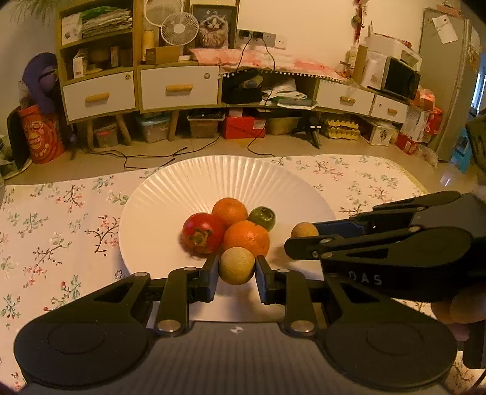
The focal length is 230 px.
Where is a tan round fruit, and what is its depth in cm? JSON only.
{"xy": [237, 263], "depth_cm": 14.0}
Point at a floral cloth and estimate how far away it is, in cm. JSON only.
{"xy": [59, 251], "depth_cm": 19.6}
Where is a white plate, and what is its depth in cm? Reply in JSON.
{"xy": [184, 188], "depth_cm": 25.4}
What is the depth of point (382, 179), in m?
0.36
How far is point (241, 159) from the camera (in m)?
0.29
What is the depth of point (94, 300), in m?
0.07
